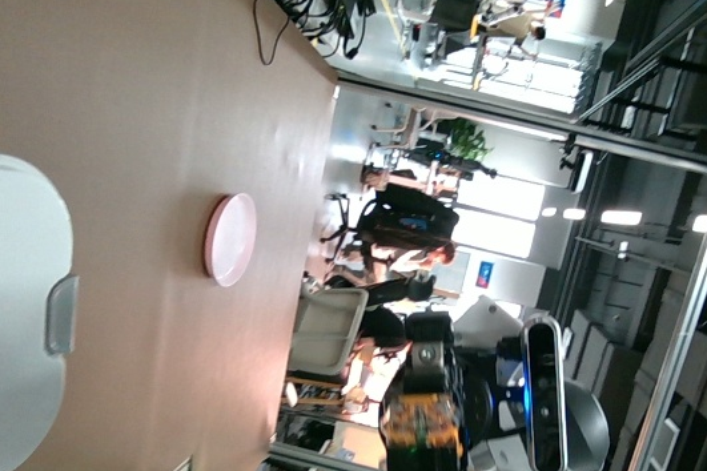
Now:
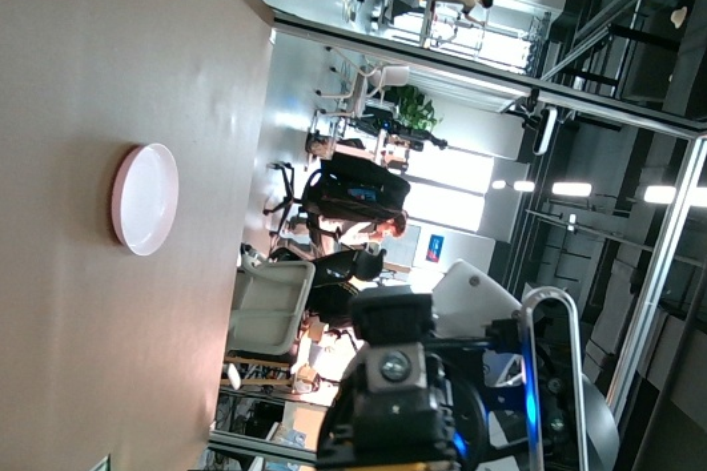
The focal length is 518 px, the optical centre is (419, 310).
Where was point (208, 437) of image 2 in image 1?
[268, 448]
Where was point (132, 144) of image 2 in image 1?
[223, 195]
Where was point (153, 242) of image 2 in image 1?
[234, 275]
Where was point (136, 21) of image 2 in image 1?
[231, 98]
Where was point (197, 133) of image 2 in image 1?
[272, 181]
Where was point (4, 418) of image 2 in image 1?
[122, 417]
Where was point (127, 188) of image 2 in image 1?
[217, 231]
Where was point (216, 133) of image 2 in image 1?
[286, 179]
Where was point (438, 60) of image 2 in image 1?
[482, 109]
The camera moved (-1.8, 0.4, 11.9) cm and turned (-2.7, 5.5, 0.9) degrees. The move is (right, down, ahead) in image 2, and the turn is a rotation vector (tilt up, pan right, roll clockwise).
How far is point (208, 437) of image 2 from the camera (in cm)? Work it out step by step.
Match in image 1: (268, 448)
Lens distortion: small
Corrected for the turn = (268, 448) rotated by (2.7, -5.5, -0.9) degrees = (217, 429)
Parallax in x = 217 − 208 = 9 px, too small to triangulate
Depth by eye ≈ 154.1 cm
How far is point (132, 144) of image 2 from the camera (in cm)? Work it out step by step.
Match in image 1: (223, 195)
Lens distortion: small
Corrected for the turn = (223, 195) rotated by (2.7, -5.5, -0.9) degrees = (159, 167)
Parallax in x = 159 − 132 = 27 px
Pixels from centre = 159 − 419 = -260 px
Depth = (focal length × move right − pixels from centre × move ahead) / parallax = (518 × (-1.8) − (-260) × 11.9) / 27 = (-932.4 − (-3094)) / 27 = 2161.6 / 27 = 80.1 cm
